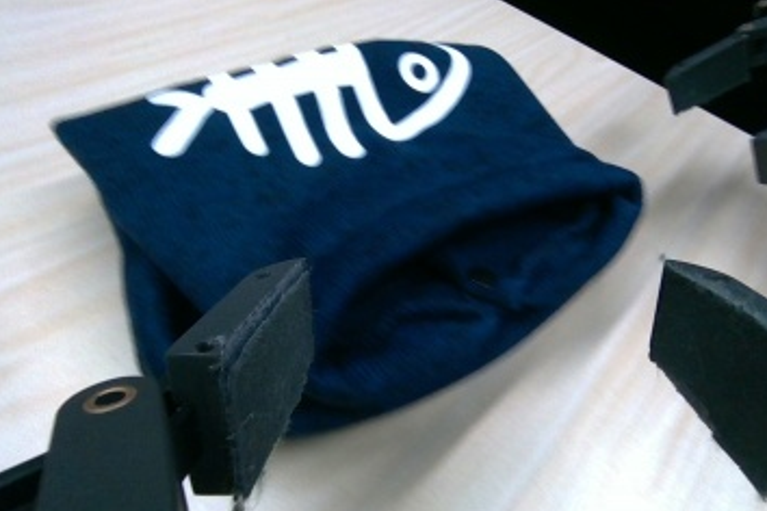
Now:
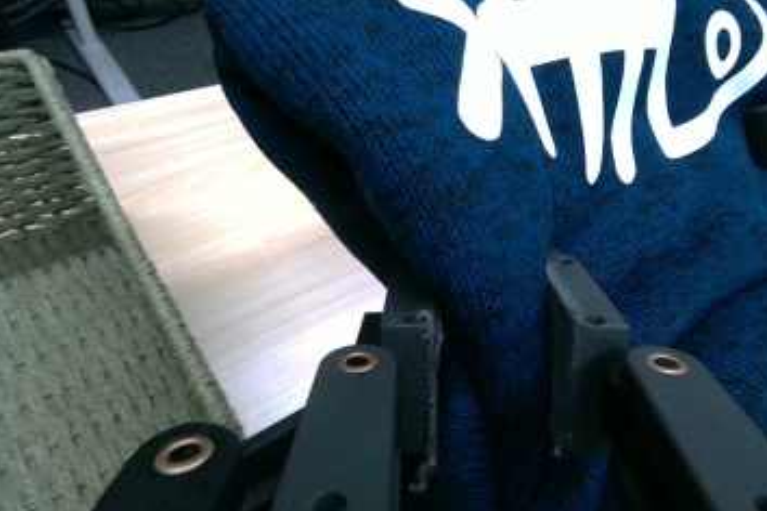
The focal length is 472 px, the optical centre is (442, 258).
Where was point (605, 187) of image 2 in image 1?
moved
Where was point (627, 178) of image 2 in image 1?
moved
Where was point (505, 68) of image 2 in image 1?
moved
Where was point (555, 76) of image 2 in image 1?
moved
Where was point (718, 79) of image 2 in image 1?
moved
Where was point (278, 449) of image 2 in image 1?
on the gripper
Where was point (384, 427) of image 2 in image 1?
on the gripper
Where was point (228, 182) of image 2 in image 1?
out of view
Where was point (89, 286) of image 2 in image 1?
out of view
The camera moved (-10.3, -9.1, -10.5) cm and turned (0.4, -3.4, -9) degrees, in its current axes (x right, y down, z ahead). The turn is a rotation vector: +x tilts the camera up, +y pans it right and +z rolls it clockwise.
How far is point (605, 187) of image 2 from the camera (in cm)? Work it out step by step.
In image 1: it moved, so can't triangulate
Depth by eye ~ 11.4 cm
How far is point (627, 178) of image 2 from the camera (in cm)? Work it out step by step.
In image 1: it moved, so can't triangulate
Depth by eye ~ 11.9 cm
